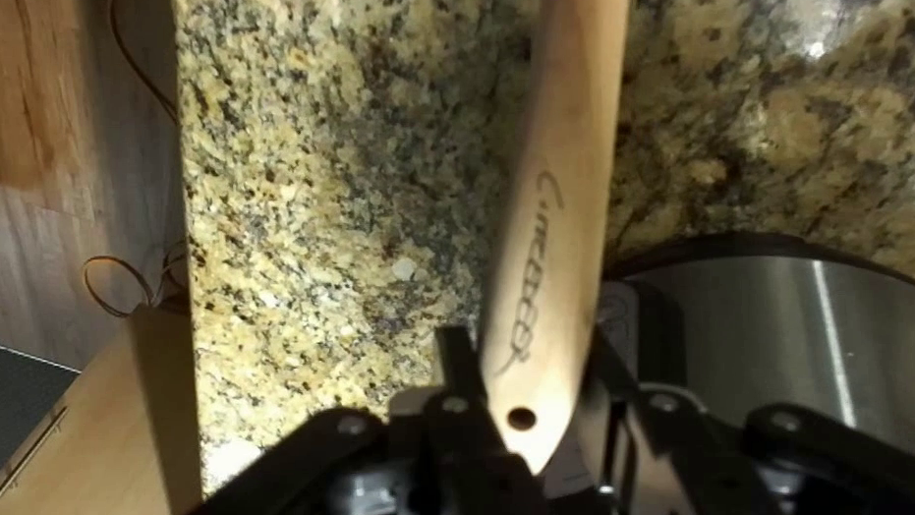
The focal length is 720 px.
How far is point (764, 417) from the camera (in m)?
0.12
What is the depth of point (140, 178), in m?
1.56
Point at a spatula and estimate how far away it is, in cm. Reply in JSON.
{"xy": [561, 208], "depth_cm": 15.0}
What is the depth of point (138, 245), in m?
1.69
